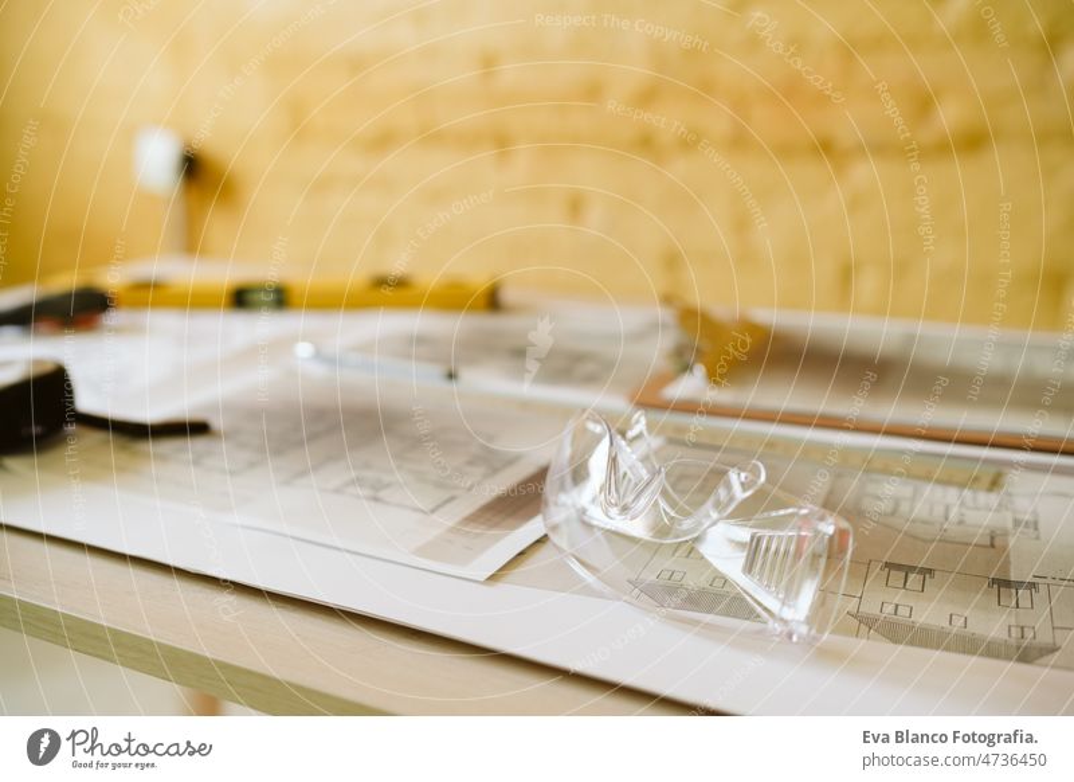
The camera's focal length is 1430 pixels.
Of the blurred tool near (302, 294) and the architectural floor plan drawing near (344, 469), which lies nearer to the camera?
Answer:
architectural floor plan drawing
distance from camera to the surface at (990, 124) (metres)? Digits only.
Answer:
1.43
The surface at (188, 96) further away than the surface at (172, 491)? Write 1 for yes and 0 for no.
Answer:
1
